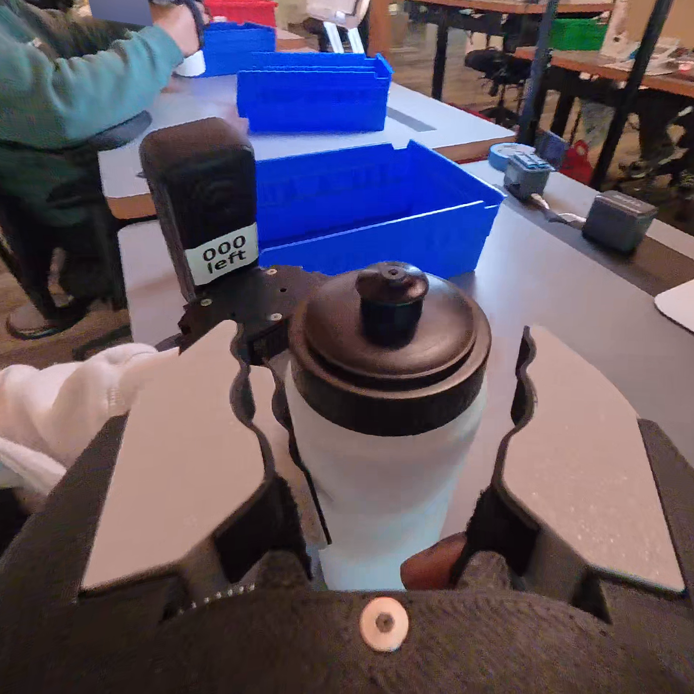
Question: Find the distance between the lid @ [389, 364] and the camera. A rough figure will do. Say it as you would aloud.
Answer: eleven centimetres

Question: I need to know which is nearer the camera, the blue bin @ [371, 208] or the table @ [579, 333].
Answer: the table

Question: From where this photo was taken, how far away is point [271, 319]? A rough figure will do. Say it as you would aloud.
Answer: twenty-one centimetres

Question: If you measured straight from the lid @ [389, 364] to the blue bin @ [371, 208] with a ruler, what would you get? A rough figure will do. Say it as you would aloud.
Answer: fifty-four centimetres

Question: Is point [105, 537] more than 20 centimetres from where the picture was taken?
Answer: no

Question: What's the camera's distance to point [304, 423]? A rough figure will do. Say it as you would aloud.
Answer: thirteen centimetres

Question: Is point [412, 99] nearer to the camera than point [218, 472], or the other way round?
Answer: point [218, 472]

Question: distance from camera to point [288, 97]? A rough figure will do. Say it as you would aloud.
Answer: seventy-six centimetres

